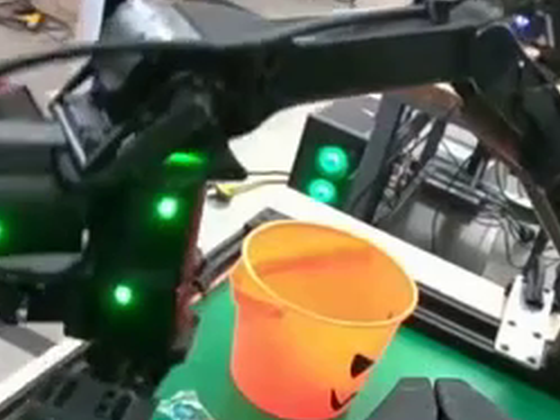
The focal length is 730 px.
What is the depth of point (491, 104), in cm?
46.1
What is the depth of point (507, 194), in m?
2.93
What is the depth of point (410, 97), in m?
1.72
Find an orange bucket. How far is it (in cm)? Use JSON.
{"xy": [327, 295], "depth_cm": 66.6}
